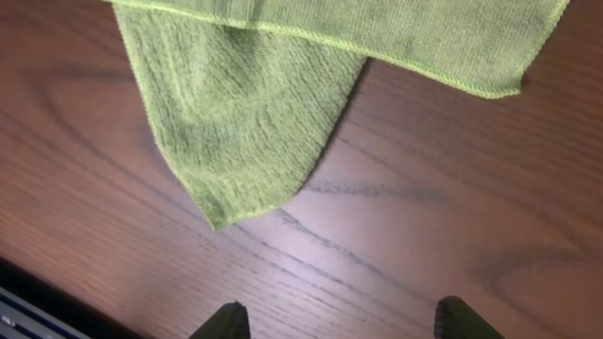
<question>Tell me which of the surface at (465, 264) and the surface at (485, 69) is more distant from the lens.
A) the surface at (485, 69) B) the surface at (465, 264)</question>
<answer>B</answer>
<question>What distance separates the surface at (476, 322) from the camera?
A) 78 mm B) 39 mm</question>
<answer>A</answer>
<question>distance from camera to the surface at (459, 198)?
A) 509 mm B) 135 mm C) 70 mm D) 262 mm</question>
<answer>D</answer>
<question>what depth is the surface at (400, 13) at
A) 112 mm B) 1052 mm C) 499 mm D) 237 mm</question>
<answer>D</answer>
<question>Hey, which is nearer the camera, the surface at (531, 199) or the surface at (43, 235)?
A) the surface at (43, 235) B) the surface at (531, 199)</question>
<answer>B</answer>
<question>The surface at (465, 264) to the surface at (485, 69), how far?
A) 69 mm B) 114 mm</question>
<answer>B</answer>
